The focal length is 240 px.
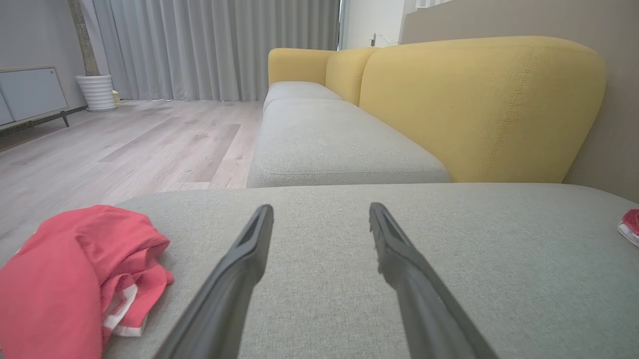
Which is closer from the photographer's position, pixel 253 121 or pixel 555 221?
pixel 555 221

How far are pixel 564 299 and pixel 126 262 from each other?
43.7 centimetres

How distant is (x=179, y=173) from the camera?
1332 millimetres

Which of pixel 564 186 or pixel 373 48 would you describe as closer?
pixel 564 186

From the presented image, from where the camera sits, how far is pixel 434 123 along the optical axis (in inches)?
32.46

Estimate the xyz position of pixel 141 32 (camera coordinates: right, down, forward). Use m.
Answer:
(-2.268, -2.012, 2.979)

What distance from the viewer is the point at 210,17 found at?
3027 millimetres

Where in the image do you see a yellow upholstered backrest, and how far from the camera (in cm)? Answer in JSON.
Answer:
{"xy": [474, 109], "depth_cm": 65.2}

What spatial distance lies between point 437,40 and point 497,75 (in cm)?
89.4

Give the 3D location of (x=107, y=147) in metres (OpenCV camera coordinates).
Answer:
(-1.468, -0.294, 1.632)

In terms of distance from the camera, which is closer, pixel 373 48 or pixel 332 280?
pixel 332 280

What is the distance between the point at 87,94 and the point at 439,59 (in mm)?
3451

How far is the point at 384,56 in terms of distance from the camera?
125.4 centimetres

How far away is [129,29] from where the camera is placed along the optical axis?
9.685 feet

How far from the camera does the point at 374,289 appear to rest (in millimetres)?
246

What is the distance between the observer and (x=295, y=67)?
2.637 metres

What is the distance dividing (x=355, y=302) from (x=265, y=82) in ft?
12.264

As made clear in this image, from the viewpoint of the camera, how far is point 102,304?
0.190m
